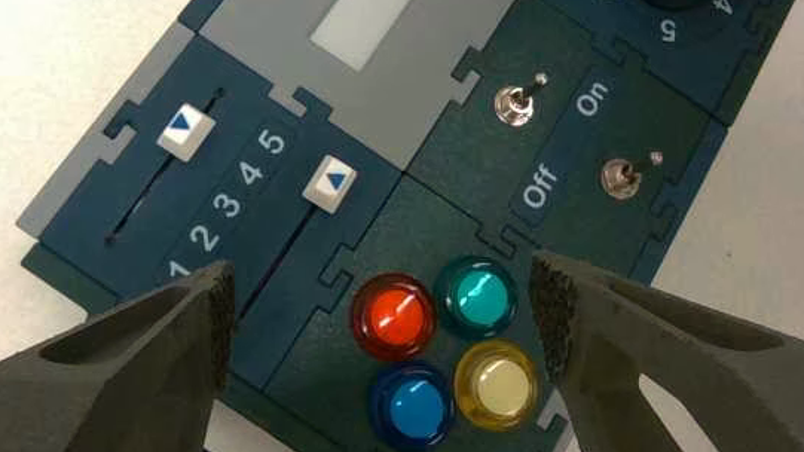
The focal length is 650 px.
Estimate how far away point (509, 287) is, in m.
0.248
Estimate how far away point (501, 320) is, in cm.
24.5
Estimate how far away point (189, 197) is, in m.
0.244
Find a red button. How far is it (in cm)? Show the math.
Position in the image: (391, 311)
Edges: (393, 274), (393, 360)
Size in pixels = 360 − 274 = 86 px
True size ≈ 3.2 cm
Distance from the camera = focal length × true size ÷ size in pixels = 650 × 3.2 ÷ 86 = 24.2 cm
